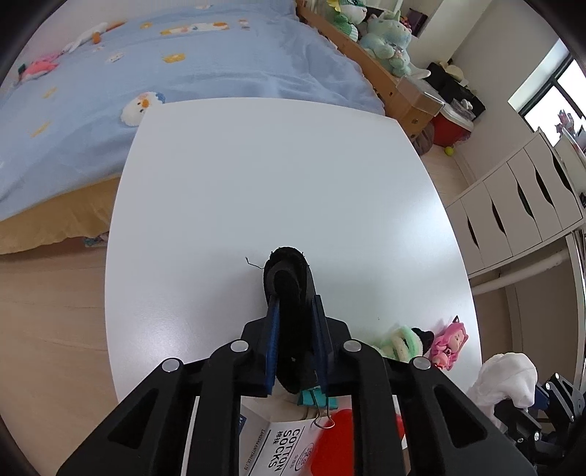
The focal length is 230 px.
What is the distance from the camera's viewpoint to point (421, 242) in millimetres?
200

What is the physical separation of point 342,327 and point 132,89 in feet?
1.650

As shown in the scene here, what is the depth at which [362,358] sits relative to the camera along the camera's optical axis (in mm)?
69

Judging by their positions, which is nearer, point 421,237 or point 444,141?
point 421,237

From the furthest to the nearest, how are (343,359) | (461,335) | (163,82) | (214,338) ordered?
(163,82) > (461,335) > (214,338) > (343,359)

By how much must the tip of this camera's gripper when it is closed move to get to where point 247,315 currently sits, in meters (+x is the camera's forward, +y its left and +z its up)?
(0.010, 0.031, -0.009)

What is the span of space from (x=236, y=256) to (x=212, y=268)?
19 mm

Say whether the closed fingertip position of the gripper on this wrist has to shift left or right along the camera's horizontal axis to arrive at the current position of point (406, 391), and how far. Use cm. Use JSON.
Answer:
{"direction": "right", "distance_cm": 3.9}

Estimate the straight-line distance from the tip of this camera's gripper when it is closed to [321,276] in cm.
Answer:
3.9

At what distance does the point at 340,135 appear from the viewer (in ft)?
0.741

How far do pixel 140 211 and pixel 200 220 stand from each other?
5.3 cm

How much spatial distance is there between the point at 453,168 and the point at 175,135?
1596 mm

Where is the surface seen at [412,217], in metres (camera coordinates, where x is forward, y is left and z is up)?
(0.209, -0.120, 0.032)

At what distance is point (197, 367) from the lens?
7.2 centimetres

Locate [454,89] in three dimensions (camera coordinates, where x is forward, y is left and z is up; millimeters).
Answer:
(828, -945, 945)

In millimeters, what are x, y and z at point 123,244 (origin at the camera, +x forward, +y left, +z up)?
(134, 129, 3)

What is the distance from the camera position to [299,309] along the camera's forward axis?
113 millimetres

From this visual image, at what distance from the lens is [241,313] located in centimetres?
14.1

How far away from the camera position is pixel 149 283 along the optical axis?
0.131 metres

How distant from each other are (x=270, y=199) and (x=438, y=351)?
0.630 feet

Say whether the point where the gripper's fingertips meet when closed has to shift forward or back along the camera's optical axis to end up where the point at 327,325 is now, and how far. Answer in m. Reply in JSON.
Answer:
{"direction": "back", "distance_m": 0.039}

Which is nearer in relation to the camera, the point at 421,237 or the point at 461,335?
the point at 461,335

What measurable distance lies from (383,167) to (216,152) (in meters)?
0.173

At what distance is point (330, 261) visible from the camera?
16.9 centimetres

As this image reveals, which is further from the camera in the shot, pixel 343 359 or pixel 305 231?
pixel 305 231

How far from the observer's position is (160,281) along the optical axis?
134 millimetres

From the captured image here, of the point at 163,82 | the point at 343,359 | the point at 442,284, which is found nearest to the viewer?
the point at 343,359
